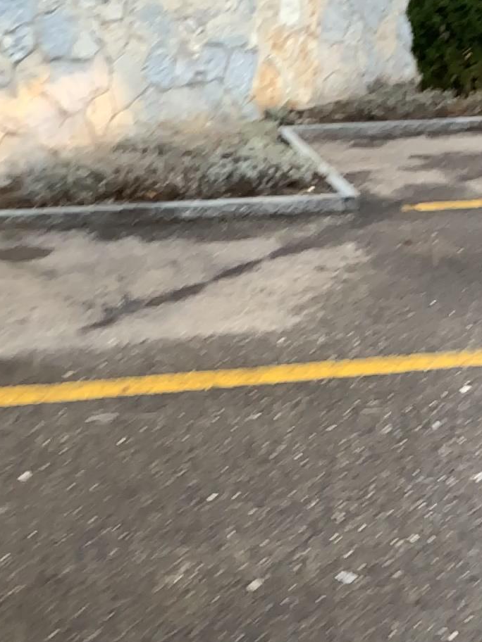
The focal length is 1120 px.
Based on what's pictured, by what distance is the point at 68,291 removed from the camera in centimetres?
471

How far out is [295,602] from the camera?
8.24ft

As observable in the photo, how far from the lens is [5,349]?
4.11 m

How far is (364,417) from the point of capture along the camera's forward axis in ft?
11.4

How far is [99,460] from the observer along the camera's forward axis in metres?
3.26

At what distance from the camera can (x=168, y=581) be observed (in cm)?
261

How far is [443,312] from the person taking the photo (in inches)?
171

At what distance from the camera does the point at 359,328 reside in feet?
13.9
